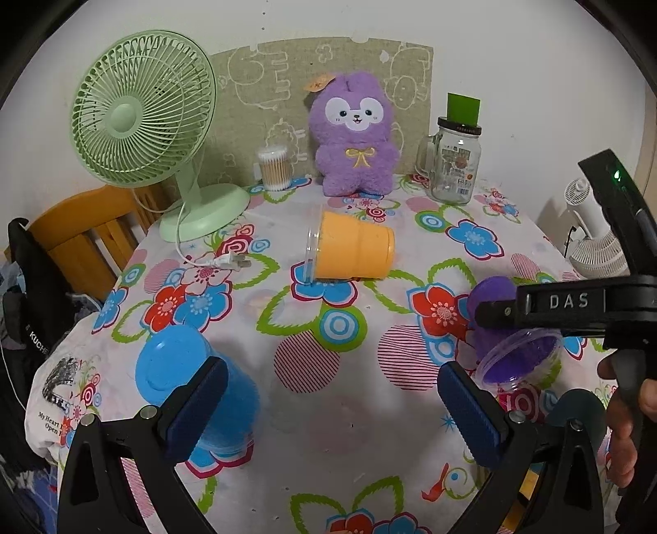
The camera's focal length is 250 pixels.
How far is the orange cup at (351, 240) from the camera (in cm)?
23.8
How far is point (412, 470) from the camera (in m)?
0.13
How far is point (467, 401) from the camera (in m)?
0.08
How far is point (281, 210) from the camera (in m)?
0.38
